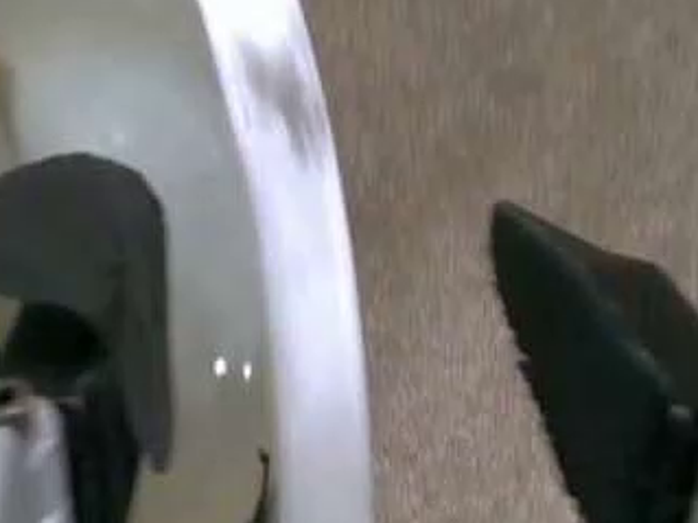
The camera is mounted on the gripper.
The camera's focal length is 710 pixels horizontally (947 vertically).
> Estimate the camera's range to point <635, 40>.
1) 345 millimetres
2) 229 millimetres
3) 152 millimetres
1)
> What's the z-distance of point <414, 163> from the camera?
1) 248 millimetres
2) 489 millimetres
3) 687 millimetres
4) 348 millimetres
4)
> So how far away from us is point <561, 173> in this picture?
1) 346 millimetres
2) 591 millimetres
1)
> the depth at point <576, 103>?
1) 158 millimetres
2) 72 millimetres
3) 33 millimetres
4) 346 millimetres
4)
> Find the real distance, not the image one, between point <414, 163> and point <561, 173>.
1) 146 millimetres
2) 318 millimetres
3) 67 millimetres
3)
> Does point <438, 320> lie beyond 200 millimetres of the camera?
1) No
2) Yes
2)
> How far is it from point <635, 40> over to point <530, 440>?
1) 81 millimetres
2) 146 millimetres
2)
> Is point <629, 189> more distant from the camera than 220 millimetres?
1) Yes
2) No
1)
